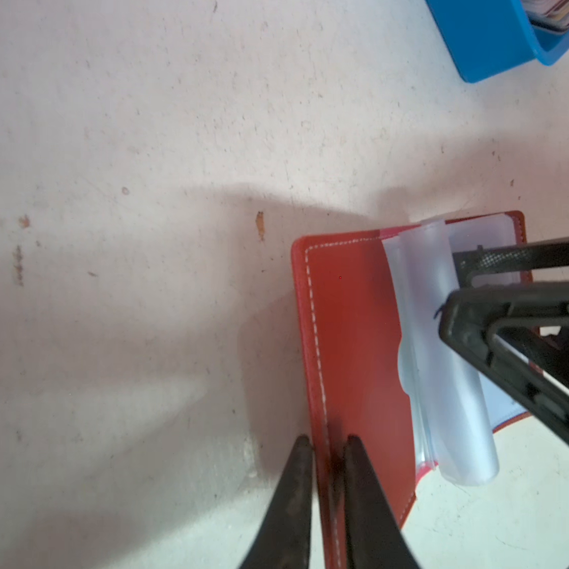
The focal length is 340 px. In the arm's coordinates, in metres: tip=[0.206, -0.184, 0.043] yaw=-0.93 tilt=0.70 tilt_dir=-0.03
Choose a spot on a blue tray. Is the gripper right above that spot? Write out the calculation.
Blue tray: at (486, 28)
Where the gripper would land: (319, 455)
Gap right in the image: about 0.080 m
Gap up in the image: about 0.147 m
Image right, in the arm's axes = (cos(yaw), sin(yaw)) = (cos(-0.93), sin(-0.93)) = (0.598, -0.802)
Image up, in the arm's axes = (-sin(yaw), cos(yaw)) = (0.802, 0.598)
Move = gap right * image right + gap up * image up = 0.080 * (0.598, -0.802) + 0.147 * (0.802, 0.598) = (0.166, 0.024) m
Target = tip + move = (0.206, -0.184) + (0.166, 0.024) = (0.372, -0.160) m
Distance to move = sqrt(0.166^2 + 0.024^2) = 0.168 m
Lined up (within 0.02 m)? 0.168 >= 0.02, so no
